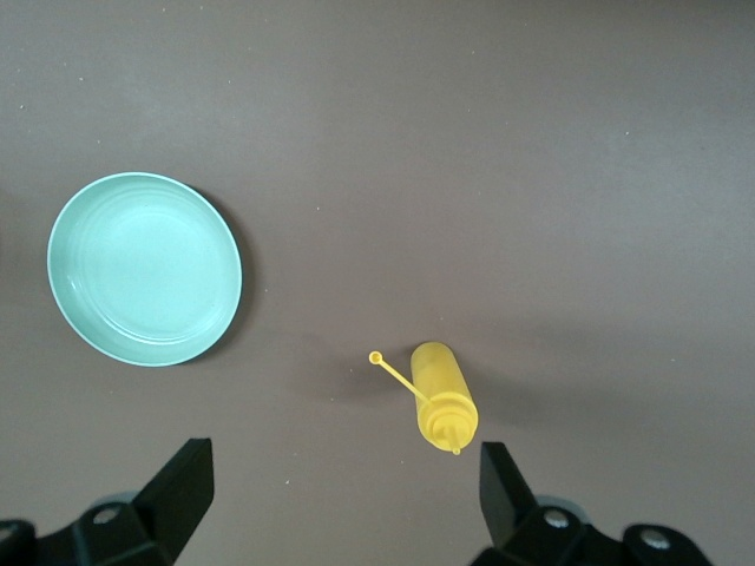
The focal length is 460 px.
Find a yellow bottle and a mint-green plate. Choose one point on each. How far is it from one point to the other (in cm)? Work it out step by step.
Yellow bottle: at (446, 412), depth ≈ 34.3 cm
Mint-green plate: at (145, 264), depth ≈ 47.7 cm
Gap in the image plane ≈ 31.8 cm
Depth gap = 47.7 - 34.3 = 13.4 cm
Straight-line distance = √(gap in the image plane² + depth gap²) = √(31.8² + 13.4²) = 34.5 cm
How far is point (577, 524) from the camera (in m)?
0.103
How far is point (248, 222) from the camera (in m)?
0.472
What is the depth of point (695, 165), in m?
0.449
